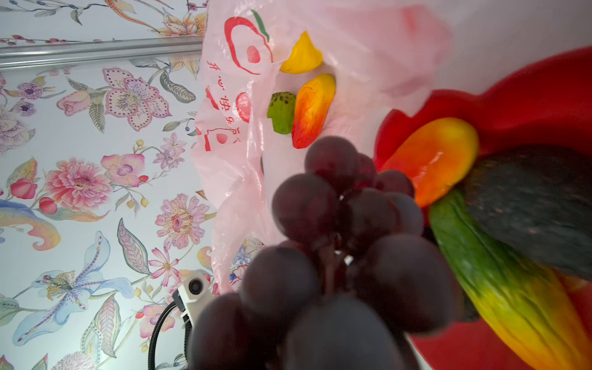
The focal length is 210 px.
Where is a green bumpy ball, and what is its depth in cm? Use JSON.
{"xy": [281, 112], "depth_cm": 33.9}
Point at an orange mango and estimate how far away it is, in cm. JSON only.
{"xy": [312, 108], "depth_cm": 29.8}
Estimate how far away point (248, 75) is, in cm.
24.9
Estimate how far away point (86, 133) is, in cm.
53.6
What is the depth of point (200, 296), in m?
0.30
